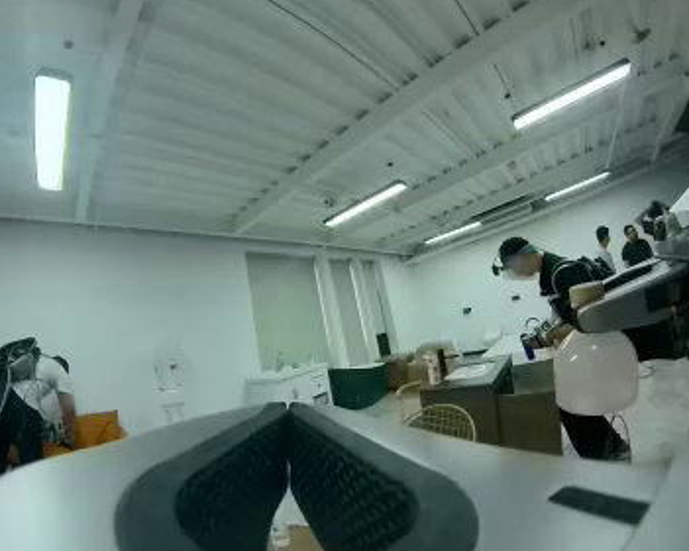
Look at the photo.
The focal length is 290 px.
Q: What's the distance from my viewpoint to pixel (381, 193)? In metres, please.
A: 3.33 meters
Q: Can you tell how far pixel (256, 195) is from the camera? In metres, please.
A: 3.35 meters
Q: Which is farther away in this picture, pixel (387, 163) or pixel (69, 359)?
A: Pixel (387, 163)
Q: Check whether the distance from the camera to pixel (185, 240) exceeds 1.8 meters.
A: Yes
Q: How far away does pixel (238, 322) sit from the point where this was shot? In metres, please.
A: 3.74 meters
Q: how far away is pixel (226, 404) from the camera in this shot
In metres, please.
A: 3.30 meters
